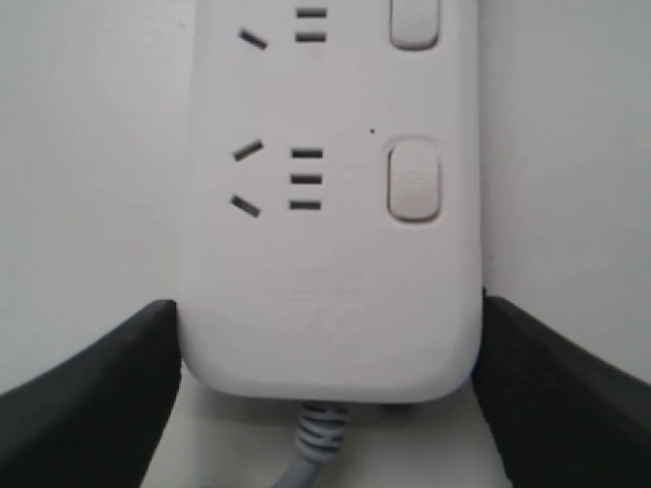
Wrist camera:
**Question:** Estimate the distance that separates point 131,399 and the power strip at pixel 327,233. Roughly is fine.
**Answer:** around 2 in

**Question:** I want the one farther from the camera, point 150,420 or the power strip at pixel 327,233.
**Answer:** the power strip at pixel 327,233

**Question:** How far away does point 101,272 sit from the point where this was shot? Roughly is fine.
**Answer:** around 6 in

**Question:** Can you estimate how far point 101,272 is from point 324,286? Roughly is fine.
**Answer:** around 3 in

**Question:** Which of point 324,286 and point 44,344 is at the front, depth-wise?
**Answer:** point 324,286

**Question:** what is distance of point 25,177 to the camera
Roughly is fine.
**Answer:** around 6 in

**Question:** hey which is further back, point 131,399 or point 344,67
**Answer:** point 344,67

